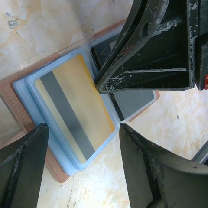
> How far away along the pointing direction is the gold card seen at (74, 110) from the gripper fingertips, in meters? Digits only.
0.020
